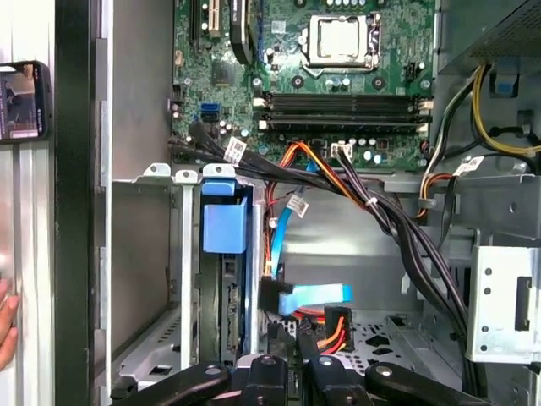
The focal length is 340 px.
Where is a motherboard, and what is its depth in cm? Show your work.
Location: (327, 74)
Endpoints: (173, 78), (431, 85)
Size in pixels = √((431 − 173)² + (85 − 78)²) = 258 px
True size ≈ 24.2 cm
Distance from the camera = focal length × true size ÷ size in pixels = 340 × 24.2 ÷ 258 = 31.9 cm
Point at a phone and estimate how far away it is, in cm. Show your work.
Location: (25, 80)
Endpoints: (26, 62), (26, 141)
Size in pixels = 141 − 62 = 79 px
True size ≈ 7.9 cm
Distance from the camera = focal length × true size ÷ size in pixels = 340 × 7.9 ÷ 79 = 34.0 cm
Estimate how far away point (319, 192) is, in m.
0.335
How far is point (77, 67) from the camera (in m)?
0.166
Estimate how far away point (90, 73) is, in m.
0.168
